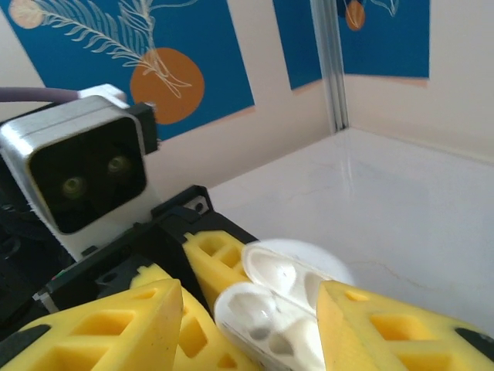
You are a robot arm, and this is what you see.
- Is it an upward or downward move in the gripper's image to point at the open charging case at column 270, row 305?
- Down
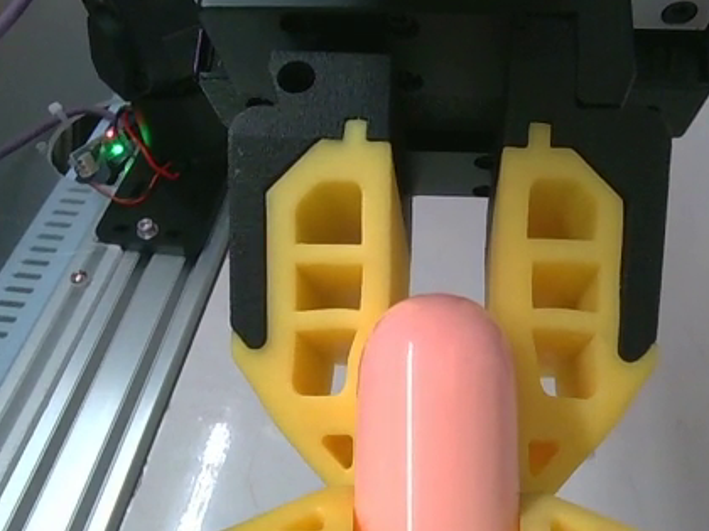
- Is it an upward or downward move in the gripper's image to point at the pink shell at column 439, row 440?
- Up
